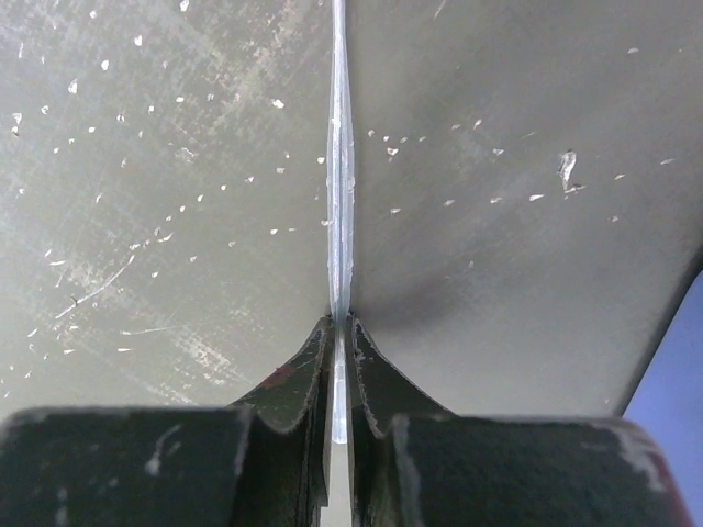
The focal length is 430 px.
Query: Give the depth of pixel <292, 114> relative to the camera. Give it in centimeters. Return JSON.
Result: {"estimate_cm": 11.5}
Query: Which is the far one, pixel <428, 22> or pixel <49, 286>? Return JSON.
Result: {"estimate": "pixel <49, 286>"}
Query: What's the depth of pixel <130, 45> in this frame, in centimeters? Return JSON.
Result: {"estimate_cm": 10.8}
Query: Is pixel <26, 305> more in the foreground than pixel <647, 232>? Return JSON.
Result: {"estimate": false}
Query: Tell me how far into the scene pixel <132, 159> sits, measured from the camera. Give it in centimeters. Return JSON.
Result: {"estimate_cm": 12.4}
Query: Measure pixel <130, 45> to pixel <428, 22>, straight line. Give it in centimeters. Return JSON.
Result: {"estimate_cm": 7.5}
